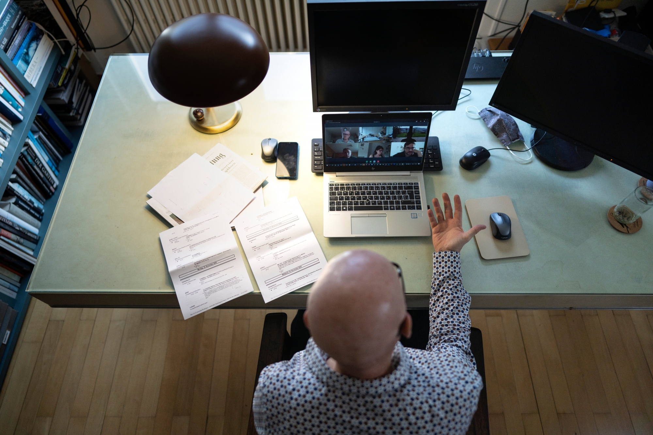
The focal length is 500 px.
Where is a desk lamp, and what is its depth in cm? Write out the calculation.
Position in the image: (209, 68)
Edge pixels: (149, 59), (263, 76)
Size in pixels = √((263 − 149)² + (76 − 59)²) = 115 px
Physical size ≈ 29.5 cm
Distance = focal length × physical size / size in pixels = 500 × 29.5 / 115 = 128.3 cm
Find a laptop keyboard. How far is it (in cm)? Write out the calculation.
Position in the image: (373, 196)
Edge pixels: (329, 196), (419, 196)
Size in pixels = 419 − 329 = 90 px
Physical size ≈ 27.4 cm
Distance = focal length × physical size / size in pixels = 500 × 27.4 / 90 = 152.2 cm
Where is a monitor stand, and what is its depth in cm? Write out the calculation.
Position in the image: (559, 152)
Edge pixels: (531, 140), (589, 164)
Size in pixels = √((589 − 531)² + (164 − 140)²) = 63 px
Physical size ≈ 20.5 cm
Distance = focal length × physical size / size in pixels = 500 × 20.5 / 63 = 162.7 cm
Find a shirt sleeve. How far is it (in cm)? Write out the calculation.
Position in the image: (448, 307)
Edge pixels: (444, 251), (453, 352)
Size in pixels = √((453 − 444)² + (352 − 251)²) = 101 px
Physical size ≈ 27.3 cm
Distance = focal length × physical size / size in pixels = 500 × 27.3 / 101 = 135.1 cm
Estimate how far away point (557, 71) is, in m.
1.411
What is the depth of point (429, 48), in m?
1.390
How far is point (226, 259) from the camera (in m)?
1.433
